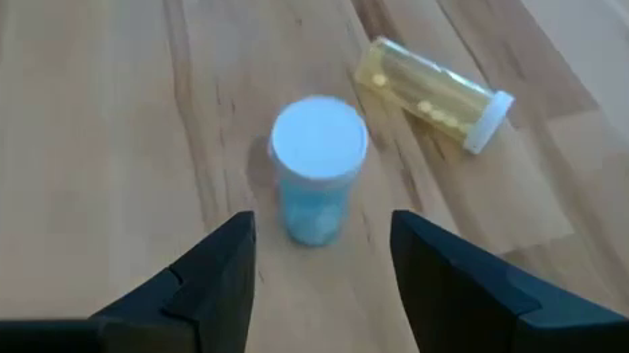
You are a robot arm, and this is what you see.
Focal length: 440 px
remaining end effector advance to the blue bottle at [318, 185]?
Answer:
0.6 centimeters.
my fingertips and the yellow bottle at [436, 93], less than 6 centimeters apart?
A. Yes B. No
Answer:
B
